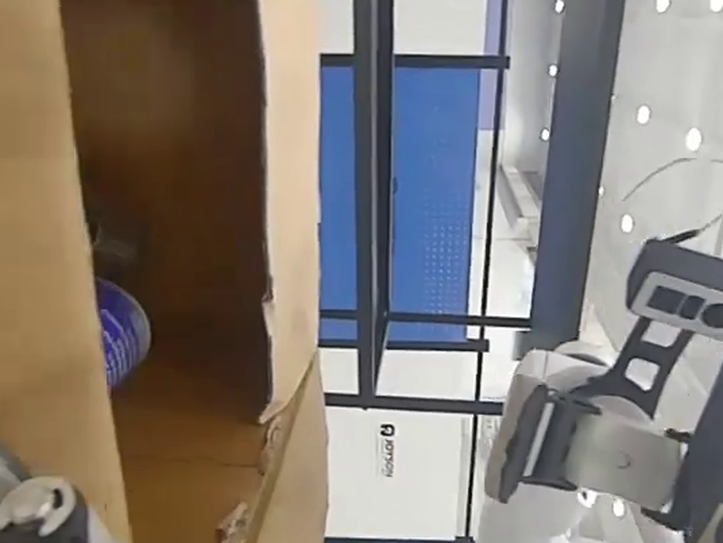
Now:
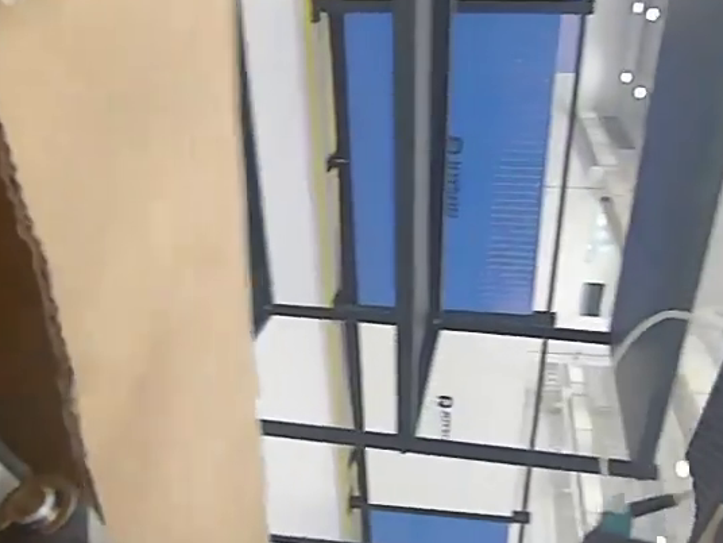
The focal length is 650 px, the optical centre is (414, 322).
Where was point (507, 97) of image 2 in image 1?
[441, 144]
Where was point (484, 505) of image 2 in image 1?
[430, 535]
